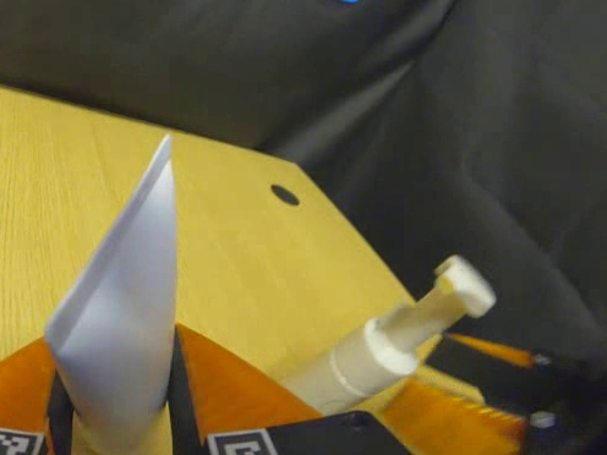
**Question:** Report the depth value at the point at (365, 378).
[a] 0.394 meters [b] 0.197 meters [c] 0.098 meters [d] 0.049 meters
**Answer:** b

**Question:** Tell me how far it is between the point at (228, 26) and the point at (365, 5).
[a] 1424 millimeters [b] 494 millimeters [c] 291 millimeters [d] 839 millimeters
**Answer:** c

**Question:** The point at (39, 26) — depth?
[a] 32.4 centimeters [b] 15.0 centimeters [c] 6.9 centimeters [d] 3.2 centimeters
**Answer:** a

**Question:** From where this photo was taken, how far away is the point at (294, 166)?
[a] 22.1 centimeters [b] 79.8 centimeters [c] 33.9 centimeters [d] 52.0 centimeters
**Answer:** b

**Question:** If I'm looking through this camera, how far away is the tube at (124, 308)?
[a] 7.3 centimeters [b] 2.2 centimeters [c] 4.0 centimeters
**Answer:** a

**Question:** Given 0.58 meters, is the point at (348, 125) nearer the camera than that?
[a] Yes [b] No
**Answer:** b

